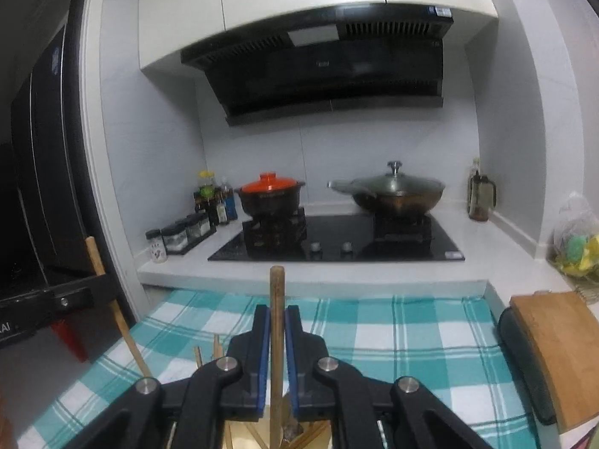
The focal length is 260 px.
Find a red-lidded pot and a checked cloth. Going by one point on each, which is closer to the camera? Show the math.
Red-lidded pot: pixel (269, 197), depth ~ 81.8 cm
Checked cloth: pixel (444, 343), depth ~ 39.6 cm
Compare the depths: 39.6 < 81.8
Answer: checked cloth
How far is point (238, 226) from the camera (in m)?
1.117
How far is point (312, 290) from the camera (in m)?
0.610
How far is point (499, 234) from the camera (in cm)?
64.1
